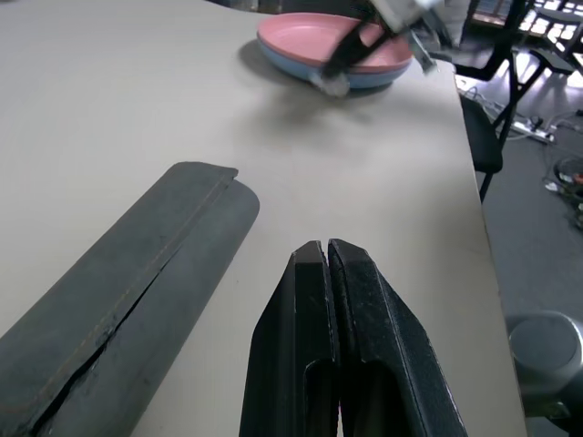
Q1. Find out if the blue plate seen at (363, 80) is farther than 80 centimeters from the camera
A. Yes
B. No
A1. B

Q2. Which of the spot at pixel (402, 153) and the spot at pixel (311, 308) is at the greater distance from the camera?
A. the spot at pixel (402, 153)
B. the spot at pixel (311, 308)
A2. A

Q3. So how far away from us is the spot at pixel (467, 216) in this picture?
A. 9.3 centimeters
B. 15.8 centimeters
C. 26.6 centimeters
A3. C

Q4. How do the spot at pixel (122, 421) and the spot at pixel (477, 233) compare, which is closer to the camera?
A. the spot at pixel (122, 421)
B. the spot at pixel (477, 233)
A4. A

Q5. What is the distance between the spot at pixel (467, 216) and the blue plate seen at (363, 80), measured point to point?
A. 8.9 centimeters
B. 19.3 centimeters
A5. B

